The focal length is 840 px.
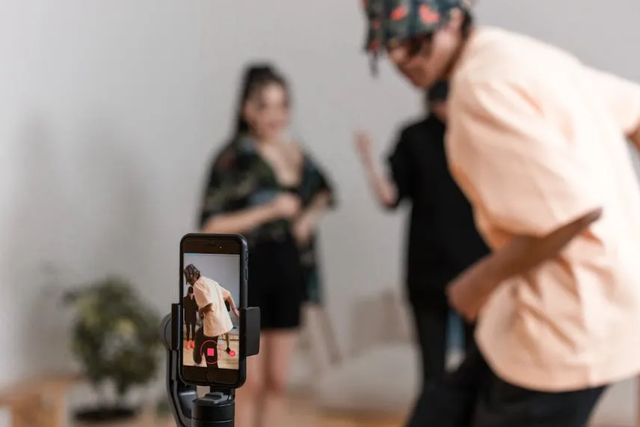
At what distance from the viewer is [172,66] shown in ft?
12.4

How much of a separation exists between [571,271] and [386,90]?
243 cm

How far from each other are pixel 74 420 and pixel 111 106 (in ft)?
4.04

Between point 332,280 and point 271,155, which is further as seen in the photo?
point 332,280

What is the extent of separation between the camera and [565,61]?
1255mm

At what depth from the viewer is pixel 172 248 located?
384 centimetres

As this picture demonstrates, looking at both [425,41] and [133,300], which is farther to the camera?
[133,300]

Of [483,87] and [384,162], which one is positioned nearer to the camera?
[483,87]

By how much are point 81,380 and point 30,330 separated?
0.84 ft

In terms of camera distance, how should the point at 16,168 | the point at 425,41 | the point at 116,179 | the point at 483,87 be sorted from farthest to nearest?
1. the point at 116,179
2. the point at 16,168
3. the point at 425,41
4. the point at 483,87

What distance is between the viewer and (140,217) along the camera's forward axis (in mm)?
3596

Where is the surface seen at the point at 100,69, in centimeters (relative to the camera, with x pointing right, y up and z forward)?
(-86, 56, 327)

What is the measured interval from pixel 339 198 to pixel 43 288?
1324mm

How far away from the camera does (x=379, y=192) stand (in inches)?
117

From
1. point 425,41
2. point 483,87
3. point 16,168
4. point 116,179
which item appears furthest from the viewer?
point 116,179

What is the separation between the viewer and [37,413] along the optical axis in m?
2.64

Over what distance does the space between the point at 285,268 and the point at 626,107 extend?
1.63 m

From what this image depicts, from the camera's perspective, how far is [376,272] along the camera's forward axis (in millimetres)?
3611

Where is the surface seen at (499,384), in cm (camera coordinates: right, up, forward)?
(26, -25, 122)

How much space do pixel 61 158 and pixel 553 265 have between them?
7.39ft

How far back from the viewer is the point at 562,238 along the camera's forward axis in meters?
1.17

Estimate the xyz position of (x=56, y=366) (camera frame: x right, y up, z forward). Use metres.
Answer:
(-0.95, -0.55, 3.01)

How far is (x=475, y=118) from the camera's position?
46.9 inches
